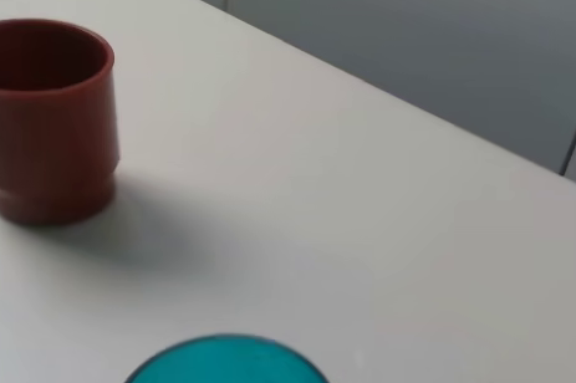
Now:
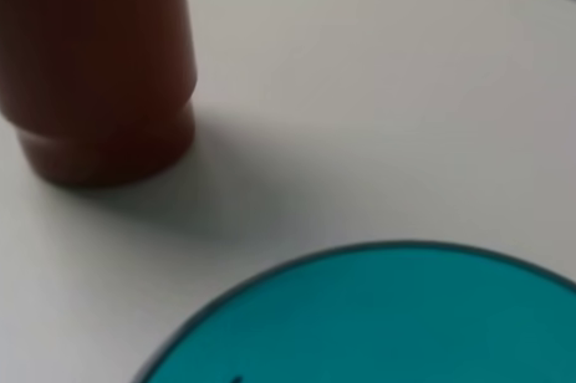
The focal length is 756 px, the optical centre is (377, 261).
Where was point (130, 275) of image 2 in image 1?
[73, 291]
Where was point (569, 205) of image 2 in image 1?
[377, 248]
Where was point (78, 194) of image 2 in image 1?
[30, 232]
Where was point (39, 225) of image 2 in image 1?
[3, 255]
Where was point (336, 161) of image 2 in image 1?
[219, 212]
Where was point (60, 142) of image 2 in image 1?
[22, 197]
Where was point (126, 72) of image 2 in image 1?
[76, 154]
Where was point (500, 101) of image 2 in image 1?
[337, 171]
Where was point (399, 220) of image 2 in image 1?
[263, 256]
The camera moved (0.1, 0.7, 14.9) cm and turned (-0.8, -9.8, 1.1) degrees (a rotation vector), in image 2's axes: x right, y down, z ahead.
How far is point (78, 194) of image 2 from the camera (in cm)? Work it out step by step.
Match in image 1: (30, 232)
Lens distortion: small
Without the rotation = (30, 232) rotated by (0.8, 9.8, -1.1) degrees = (176, 229)
Disparity in x = 176 - 78 = 98 px
Pixels from centre = 176 - 377 = -201 px
Depth = (focal length * move right - pixels from centre * move ahead) / disparity = (756 * 0.1 - (-201) * 14.9) / 98 = (75.6 - (-2994.9)) / 98 = 3070.5 / 98 = 31.3 cm
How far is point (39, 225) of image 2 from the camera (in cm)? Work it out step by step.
Match in image 1: (3, 255)
Lens distortion: small
Without the rotation = (3, 255) rotated by (0.8, 9.8, -1.1) degrees = (153, 251)
Disparity in x = 153 - 39 = 114 px
Pixels from centre = 153 - 377 = -224 px
Depth = (focal length * move right - pixels from centre * move ahead) / disparity = (756 * 0.1 - (-224) * 14.9) / 114 = (75.6 - (-3337.6)) / 114 = 3413.2 / 114 = 29.9 cm
